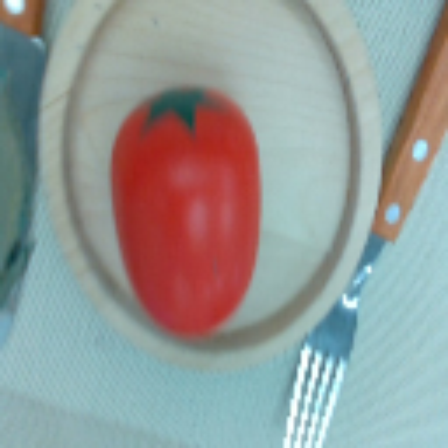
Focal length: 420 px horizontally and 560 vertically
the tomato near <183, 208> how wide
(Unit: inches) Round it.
My estimate is 2 inches.
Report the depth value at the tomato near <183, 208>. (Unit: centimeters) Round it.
Estimated at 15 centimeters.
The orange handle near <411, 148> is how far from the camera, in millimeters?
It's about 188 millimeters away.
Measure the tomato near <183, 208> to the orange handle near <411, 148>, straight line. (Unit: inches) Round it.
Roughly 4 inches.
